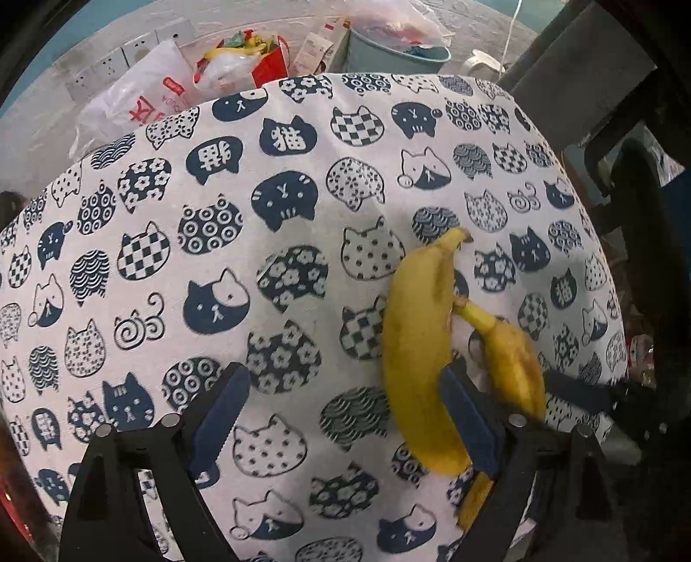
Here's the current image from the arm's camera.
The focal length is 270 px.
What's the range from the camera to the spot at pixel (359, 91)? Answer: Roughly 6.5 inches.
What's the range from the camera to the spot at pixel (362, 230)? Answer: Roughly 6.3 inches.
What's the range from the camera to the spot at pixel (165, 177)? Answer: Roughly 5.3 inches.
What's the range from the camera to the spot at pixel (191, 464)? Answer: Roughly 2.0 inches.
